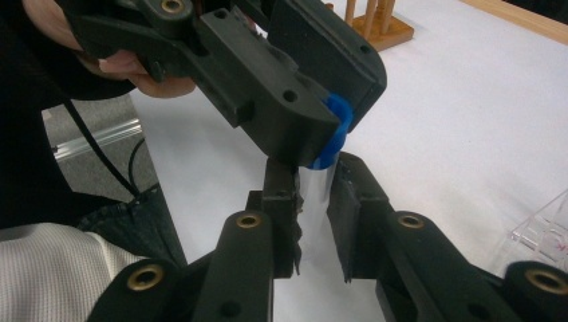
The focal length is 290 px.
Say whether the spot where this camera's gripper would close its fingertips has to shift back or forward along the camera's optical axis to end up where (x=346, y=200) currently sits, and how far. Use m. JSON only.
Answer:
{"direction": "back", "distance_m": 0.028}

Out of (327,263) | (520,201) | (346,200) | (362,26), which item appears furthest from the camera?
(362,26)

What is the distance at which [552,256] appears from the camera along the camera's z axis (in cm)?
20.5

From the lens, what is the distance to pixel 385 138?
28.3cm

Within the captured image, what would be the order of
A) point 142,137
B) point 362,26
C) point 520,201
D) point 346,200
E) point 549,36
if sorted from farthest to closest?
point 142,137 > point 549,36 > point 362,26 > point 520,201 > point 346,200

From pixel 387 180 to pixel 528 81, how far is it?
22.5cm

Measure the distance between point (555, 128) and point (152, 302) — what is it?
0.370 m

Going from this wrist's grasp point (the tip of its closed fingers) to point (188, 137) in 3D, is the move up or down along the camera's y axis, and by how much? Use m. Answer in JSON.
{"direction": "up", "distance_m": 0.030}

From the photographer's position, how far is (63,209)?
1.044ft

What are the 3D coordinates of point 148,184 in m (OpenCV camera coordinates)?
(-0.490, 0.086, 1.051)

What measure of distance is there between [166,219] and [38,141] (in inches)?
6.83

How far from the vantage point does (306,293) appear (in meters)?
0.198

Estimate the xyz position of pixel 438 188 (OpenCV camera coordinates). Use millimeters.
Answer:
(131, 23, 245)

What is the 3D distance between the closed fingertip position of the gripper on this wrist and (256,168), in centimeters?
15.9

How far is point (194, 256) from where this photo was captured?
219 mm

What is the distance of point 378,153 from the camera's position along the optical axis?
0.271 metres

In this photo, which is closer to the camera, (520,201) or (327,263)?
(327,263)

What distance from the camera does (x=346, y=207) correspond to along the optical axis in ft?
0.277

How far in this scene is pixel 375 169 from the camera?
0.261 meters

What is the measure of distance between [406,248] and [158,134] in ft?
0.956

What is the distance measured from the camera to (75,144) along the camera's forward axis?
1168mm

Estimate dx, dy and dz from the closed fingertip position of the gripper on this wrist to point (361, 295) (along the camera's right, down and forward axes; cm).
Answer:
(4.3, 8.4, 8.3)

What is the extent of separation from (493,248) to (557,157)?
0.402 feet

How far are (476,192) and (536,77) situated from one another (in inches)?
7.73

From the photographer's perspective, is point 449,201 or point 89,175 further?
point 89,175

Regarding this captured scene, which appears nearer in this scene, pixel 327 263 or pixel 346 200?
pixel 346 200

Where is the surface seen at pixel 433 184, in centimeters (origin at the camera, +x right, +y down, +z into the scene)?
(12.8, 2.0, 24.7)
